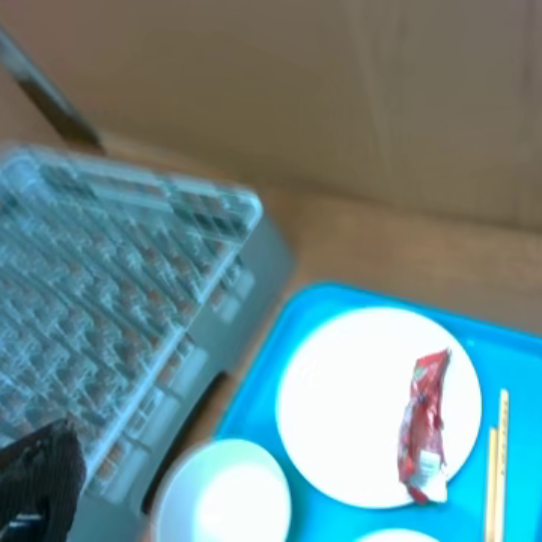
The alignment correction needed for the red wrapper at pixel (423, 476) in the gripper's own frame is 9 centimetres right and 25 centimetres down.
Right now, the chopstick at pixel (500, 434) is 37 centimetres from the gripper tips.
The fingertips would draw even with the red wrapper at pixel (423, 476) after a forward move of 22 centimetres.
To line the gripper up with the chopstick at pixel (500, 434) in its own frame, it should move 16 centimetres right and 23 centimetres down.
